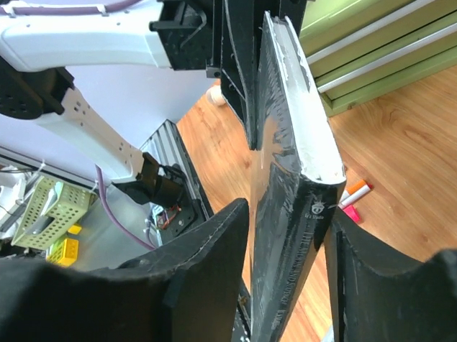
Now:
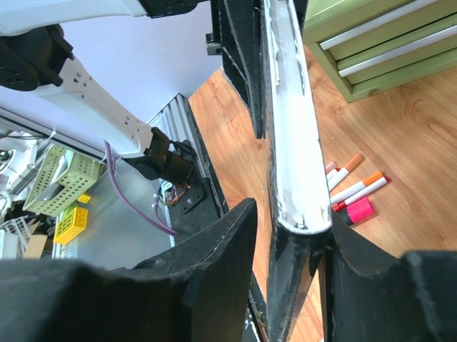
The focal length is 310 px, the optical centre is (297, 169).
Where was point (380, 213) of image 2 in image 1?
[365, 219]
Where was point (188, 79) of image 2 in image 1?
[175, 105]
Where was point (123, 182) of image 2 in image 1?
[114, 209]
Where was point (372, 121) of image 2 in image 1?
[352, 132]
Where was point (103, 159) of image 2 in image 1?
[94, 188]
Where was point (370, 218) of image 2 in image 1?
hidden
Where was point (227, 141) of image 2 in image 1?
[215, 162]
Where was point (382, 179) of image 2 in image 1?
[365, 187]
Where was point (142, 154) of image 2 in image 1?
[134, 178]
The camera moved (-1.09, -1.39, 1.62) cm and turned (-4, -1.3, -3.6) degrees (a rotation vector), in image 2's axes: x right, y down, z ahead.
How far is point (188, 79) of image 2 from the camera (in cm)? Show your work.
In image 1: (175, 105)
Lens distortion: small
With the camera's turn undone = (175, 105) rotated by (4, 1.3, 3.6) degrees = (186, 75)
Parallax in y = 75 - 79 = -4 px, too small to triangulate
Estimated depth ≈ 87.9 cm
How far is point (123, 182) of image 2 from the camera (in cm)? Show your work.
In image 1: (114, 209)
Lens distortion: small
With the camera's turn undone = (114, 209) rotated by (4, 1.3, 3.6) degrees = (123, 176)
Parallax in y = 176 - 182 = -6 px, too small to triangulate
Estimated depth ≈ 86.1 cm
